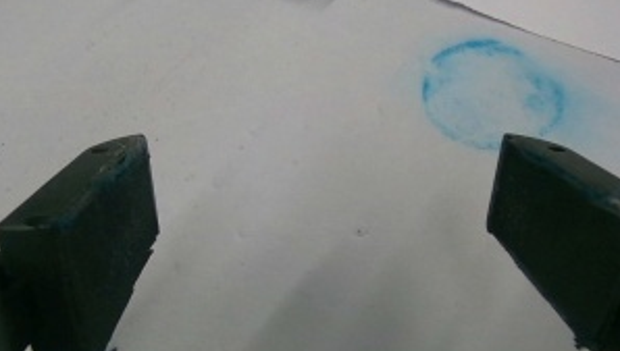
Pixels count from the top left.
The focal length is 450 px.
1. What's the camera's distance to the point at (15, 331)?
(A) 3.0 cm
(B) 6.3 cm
(B)
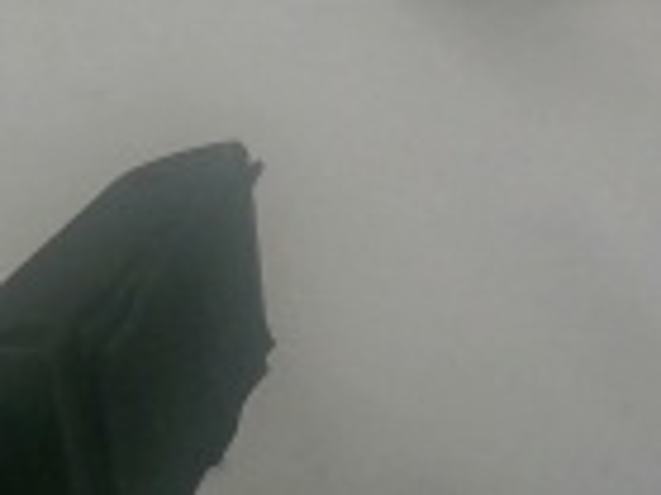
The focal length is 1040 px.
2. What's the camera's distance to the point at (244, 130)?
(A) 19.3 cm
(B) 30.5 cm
(A)
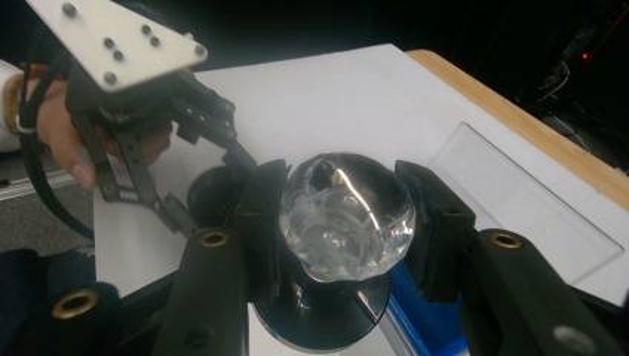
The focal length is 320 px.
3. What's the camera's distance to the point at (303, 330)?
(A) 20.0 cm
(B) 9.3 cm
(B)
